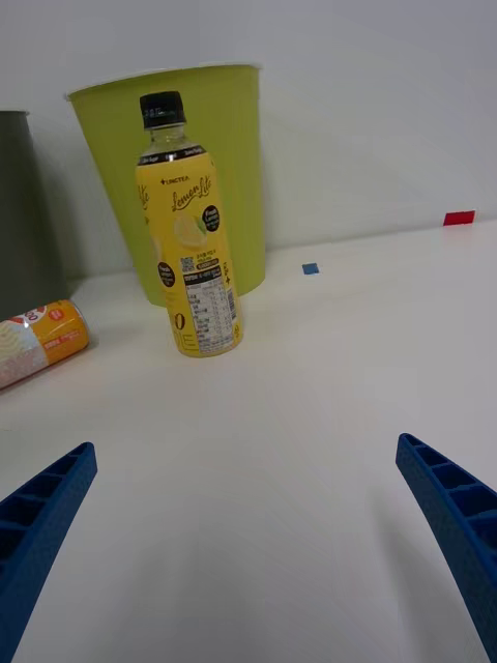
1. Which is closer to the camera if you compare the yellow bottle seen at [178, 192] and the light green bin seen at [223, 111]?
The yellow bottle
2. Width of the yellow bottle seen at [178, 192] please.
5.8 centimeters
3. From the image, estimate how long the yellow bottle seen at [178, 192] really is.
20.5 centimeters
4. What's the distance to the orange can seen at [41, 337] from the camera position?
36.3 centimeters
